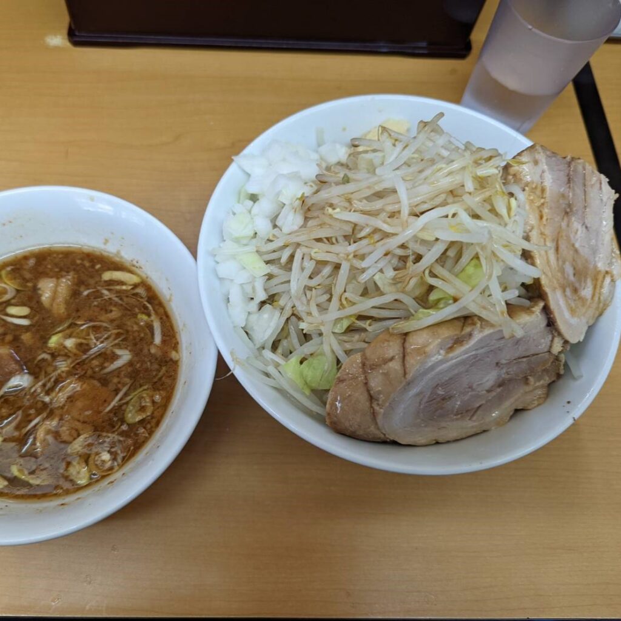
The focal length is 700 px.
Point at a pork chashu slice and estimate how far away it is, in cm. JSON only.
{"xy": [445, 380], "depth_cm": 33.0}
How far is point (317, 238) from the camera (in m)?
0.35
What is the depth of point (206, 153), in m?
0.45
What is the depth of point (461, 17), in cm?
46.5
